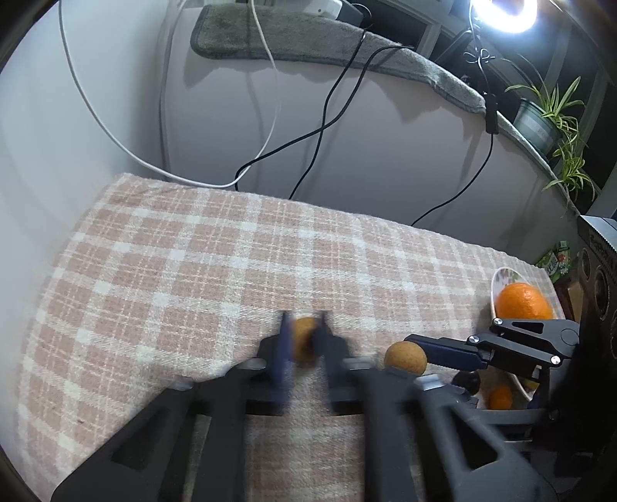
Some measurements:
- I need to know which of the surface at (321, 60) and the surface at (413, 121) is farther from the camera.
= surface at (413, 121)
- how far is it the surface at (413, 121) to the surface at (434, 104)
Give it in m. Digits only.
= 0.046
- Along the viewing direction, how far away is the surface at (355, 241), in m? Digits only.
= 0.211
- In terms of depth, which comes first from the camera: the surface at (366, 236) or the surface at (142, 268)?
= surface at (142, 268)
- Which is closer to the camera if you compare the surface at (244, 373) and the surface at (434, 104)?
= surface at (244, 373)
